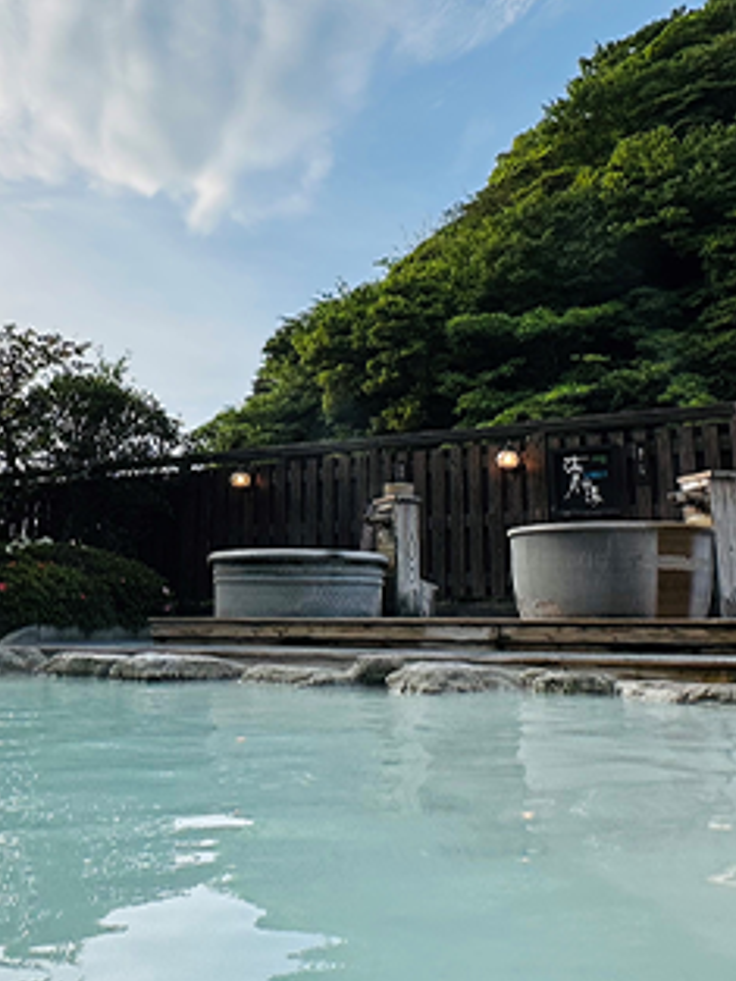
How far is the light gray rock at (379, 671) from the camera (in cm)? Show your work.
Opposite edges: (348, 666), (403, 666)
Physical span ≈ 28.7 cm
Span in the image = 403 - 348 = 55 px
Focal length ≈ 820 px
Distance from the camera = focal length × physical span / span in the image = 820 × 28.7 / 55 = 427.9 cm
